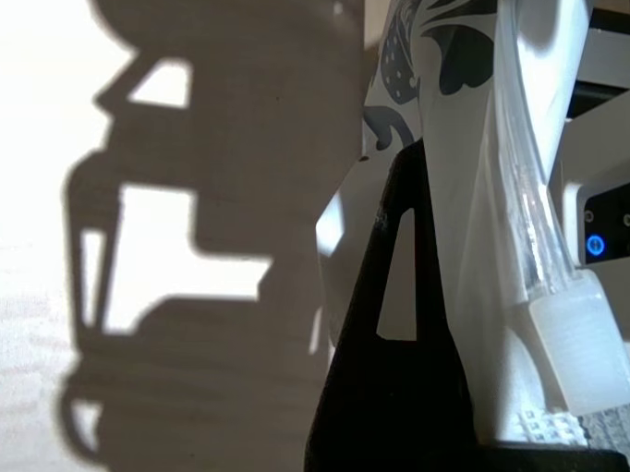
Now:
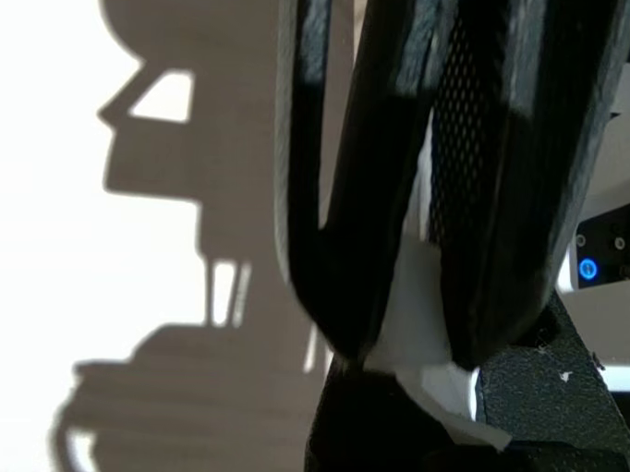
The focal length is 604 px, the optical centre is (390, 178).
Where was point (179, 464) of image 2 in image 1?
[184, 434]
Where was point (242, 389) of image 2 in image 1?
[247, 361]
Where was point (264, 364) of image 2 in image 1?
[269, 336]
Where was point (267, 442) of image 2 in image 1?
[272, 414]
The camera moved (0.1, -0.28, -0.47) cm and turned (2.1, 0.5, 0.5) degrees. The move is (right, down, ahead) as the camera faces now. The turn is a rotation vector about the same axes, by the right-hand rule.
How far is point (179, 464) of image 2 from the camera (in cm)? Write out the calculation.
Same point in image 1: (184, 434)
Lens distortion: small
Without the rotation = (184, 434) rotated by (-2.1, -0.5, -0.5) degrees = (177, 463)
Shift in x = 177 − 179 = -2 px, too small to triangulate
Depth by eye ≈ 24.0 cm
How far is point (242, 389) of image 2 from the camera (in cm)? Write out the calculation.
Same point in image 1: (247, 361)
Lens distortion: small
Without the rotation = (247, 361) rotated by (-2.1, -0.5, -0.5) degrees = (241, 387)
Shift in y = 387 − 389 = -2 px, too small to triangulate
Depth by eye ≈ 25.6 cm
